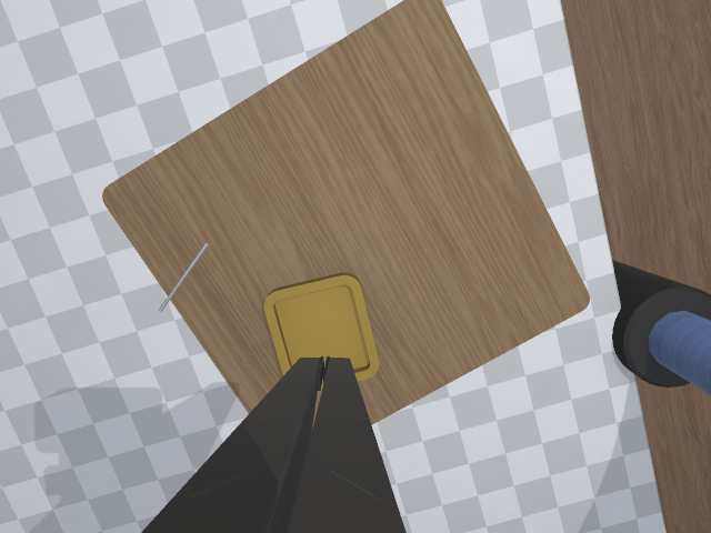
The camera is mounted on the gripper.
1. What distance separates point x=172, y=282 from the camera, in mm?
411 mm from the camera.
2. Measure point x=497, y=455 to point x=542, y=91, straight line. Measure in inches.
Estimated: 12.7 in.
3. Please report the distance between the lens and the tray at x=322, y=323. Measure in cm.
The camera is 41.6 cm from the tray at x=322, y=323.
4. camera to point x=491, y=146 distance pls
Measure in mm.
Around 392 mm.
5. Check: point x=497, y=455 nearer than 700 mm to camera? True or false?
true
